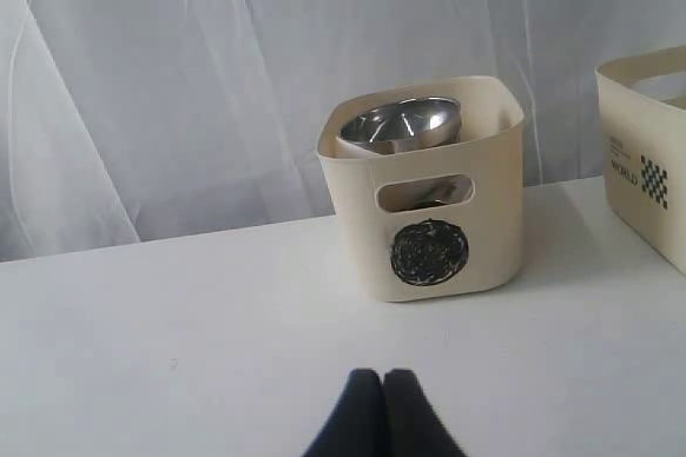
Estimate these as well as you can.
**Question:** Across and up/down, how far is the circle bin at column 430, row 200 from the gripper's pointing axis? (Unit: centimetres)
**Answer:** Right: 4.7 centimetres; down: 5.8 centimetres.

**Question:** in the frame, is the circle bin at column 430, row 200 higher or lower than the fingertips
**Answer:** Higher.

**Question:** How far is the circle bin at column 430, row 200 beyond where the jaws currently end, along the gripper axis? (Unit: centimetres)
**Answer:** 38.2 centimetres.

